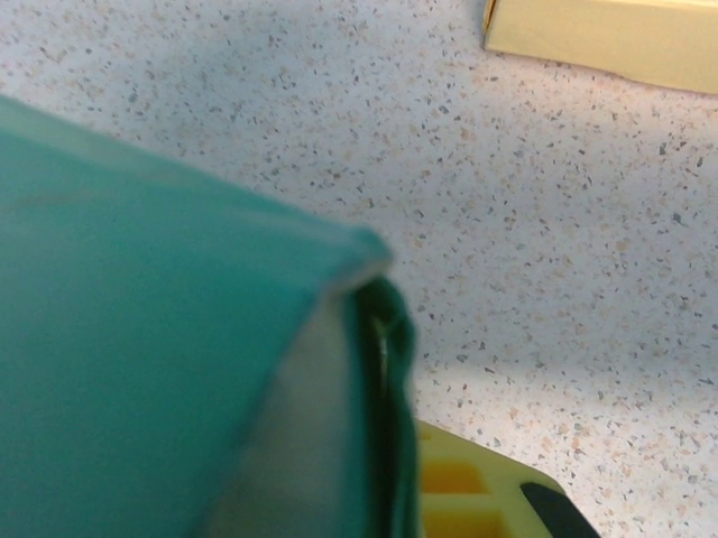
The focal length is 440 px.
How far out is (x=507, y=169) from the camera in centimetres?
19.7

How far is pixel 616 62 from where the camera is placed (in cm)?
19.1

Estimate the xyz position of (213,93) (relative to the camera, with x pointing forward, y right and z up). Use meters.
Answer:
(0.215, -0.073, 0.089)

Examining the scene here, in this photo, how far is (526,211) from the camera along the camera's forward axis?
0.632ft

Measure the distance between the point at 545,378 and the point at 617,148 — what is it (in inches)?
4.23

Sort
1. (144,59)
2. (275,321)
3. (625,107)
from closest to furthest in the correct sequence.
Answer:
(275,321) < (625,107) < (144,59)

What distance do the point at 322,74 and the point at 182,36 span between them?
0.08 meters

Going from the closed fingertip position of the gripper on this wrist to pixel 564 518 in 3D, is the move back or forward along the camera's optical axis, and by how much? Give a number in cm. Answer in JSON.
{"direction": "back", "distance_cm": 3.6}

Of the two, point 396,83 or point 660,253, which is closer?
point 660,253

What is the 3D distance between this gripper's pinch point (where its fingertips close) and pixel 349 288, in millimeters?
95

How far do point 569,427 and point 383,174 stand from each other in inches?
5.23

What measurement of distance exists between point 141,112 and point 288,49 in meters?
0.08

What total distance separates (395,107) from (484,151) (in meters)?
0.05

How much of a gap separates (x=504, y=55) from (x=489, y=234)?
0.09 meters

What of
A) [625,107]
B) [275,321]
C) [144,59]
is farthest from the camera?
[144,59]

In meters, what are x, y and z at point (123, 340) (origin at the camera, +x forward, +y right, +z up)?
(0.164, -0.089, -0.025)

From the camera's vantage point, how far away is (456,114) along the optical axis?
0.20 meters

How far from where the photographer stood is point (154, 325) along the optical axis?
0.17 m

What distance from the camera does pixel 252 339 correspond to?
16.7cm

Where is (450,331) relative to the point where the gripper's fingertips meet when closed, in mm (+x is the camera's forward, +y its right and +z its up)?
(93, 37, 10)

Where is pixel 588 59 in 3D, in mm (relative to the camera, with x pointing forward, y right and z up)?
(194, 102, 95)

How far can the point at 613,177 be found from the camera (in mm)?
192

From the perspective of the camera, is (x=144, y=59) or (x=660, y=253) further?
(x=144, y=59)

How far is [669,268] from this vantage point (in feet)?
0.60

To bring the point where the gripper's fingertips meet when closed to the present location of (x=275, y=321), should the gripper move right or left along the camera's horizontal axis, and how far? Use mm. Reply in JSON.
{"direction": "left", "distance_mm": 35}

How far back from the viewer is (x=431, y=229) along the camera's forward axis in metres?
0.20

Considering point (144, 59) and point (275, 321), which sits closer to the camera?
point (275, 321)
